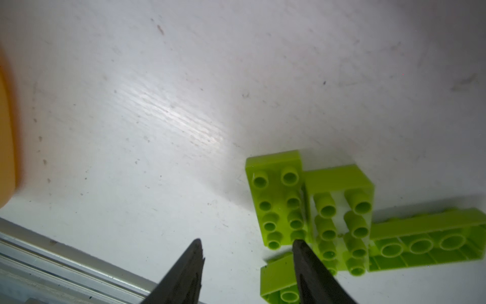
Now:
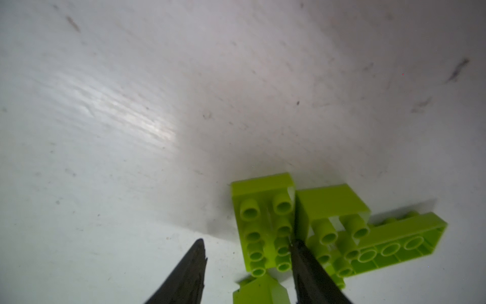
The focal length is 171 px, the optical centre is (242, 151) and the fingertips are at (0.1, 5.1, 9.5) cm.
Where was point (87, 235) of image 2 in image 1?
[152, 193]
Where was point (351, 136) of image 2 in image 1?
[379, 115]
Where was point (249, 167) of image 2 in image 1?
[279, 142]
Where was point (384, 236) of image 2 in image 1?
[411, 229]
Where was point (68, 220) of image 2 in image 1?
[140, 178]
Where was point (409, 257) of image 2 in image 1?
[449, 259]
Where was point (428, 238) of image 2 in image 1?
[472, 237]
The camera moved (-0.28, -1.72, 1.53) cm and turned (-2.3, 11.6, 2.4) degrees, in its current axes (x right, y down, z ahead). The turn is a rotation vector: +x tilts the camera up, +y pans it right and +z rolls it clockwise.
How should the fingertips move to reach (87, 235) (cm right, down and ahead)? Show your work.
Match in image 1: (152, 193)
Lens distortion: small
With the camera's turn undone = (152, 193) rotated by (2.3, -11.6, -2.4) degrees = (105, 196)
Shift in y = 196 - 235 = -39 px
Pixels from centre = 196 - 151 = 45 px
Depth = (focal length * move down - pixels from centre * move ahead) / shift = (171 * (-1.72) - 45 * 1.53) / (-39) = (-294.12 - 68.85) / (-39) = -362.97 / (-39) = 9.3 cm
Right of the camera ~ -8.5 cm
Down from the camera ~ 4.3 cm
Offset = (right, down, depth) - fingertips = (-8.5, 4.3, 9.3) - (0.1, 5.1, 9.5) = (-8.6, -0.8, -0.2) cm
Between the fingers? no
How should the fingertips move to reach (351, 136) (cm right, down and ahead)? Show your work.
Match in image 1: (379, 115)
Lens distortion: small
With the camera's turn undone = (379, 115) rotated by (2.3, -11.6, -2.4) degrees = (329, 108)
Shift in y = 108 - 136 = -28 px
Pixels from centre = 108 - 151 = -43 px
Depth = (focal length * move down - pixels from centre * move ahead) / shift = (171 * (-1.72) - (-43) * 1.53) / (-28) = (-294.12 - (-65.79)) / (-28) = -228.33 / (-28) = 8.2 cm
Right of the camera = (x - centre x) * depth / focal length = (351 - 242) * 8.2 / 171 = 5.2 cm
Down from the camera = (y - centre y) * depth / focal length = (136 - 151) * 8.2 / 171 = -0.7 cm
Offset = (right, down, depth) - fingertips = (5.2, -0.7, 8.2) - (0.1, 5.1, 9.5) = (5.1, -5.8, -1.3) cm
Between the fingers? no
